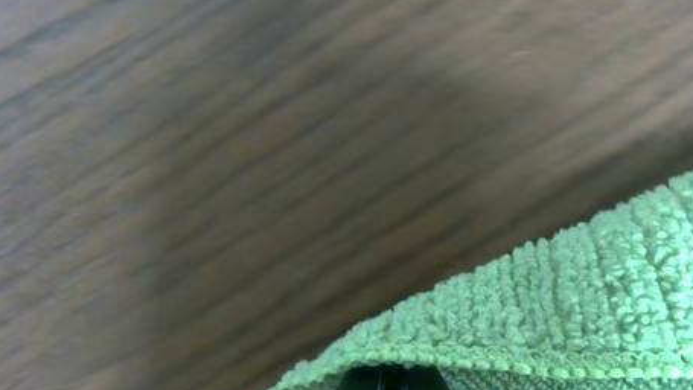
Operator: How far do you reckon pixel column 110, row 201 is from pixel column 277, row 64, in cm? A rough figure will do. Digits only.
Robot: 5
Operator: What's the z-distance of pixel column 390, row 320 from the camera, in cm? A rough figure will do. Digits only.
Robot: 9
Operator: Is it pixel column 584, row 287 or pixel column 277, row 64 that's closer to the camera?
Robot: pixel column 584, row 287
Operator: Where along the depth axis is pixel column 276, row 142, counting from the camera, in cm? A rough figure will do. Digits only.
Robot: 11
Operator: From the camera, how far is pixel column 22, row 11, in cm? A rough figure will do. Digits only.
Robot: 12
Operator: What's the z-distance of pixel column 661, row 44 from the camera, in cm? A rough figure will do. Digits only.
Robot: 10
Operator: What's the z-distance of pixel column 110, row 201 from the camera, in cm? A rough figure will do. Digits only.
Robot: 11
